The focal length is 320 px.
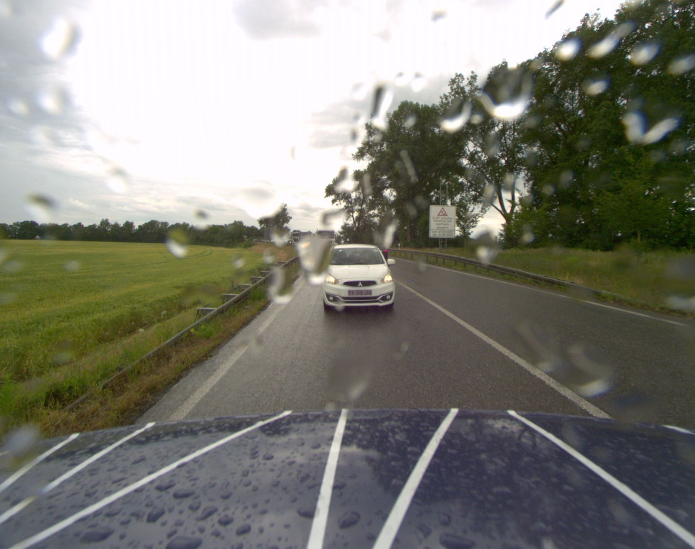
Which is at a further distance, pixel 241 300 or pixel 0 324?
pixel 0 324

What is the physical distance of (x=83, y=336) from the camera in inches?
309

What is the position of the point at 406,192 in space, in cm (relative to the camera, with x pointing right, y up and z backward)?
(1108, 1536, -5927)

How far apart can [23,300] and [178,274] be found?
11.9 metres

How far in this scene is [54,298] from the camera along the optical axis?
13.4 meters

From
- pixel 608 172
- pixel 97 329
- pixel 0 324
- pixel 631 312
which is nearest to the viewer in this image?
pixel 631 312

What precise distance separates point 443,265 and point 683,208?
86.1 feet

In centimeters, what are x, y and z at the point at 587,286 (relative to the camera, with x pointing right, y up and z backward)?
(901, -40, -1225)

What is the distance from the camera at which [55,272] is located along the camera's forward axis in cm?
2466

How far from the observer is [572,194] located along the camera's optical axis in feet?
141

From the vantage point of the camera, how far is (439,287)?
11.5 meters

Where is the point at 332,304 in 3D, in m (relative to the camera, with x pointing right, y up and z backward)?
(-0.31, -0.61, -6.88)

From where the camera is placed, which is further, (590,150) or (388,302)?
(590,150)

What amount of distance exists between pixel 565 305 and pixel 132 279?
2320cm

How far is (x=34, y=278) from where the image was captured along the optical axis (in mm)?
20802

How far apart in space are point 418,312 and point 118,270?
1134 inches

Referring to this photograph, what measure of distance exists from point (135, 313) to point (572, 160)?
5013 centimetres

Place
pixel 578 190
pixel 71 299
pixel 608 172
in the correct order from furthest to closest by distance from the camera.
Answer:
pixel 578 190
pixel 608 172
pixel 71 299

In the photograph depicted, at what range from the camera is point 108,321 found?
8560 millimetres

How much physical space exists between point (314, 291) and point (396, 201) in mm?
52640

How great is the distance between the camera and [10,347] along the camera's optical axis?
695cm

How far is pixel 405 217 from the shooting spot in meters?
63.7

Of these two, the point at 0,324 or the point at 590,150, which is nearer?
the point at 0,324
